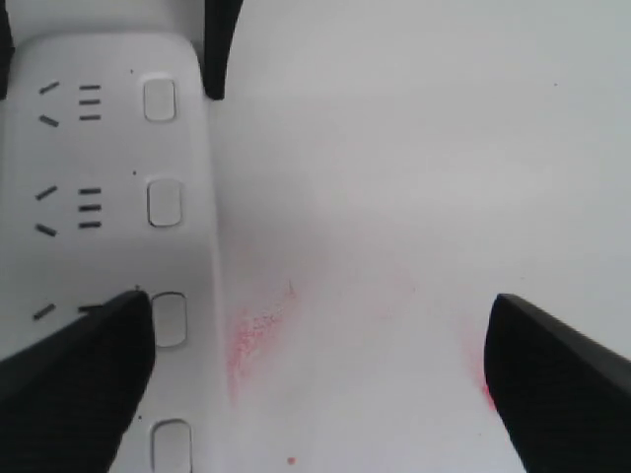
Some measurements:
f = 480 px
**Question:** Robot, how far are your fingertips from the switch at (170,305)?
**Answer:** about 0.069 m

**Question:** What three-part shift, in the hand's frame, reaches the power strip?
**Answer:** left 0.074 m; up 0.019 m; forward 0.065 m

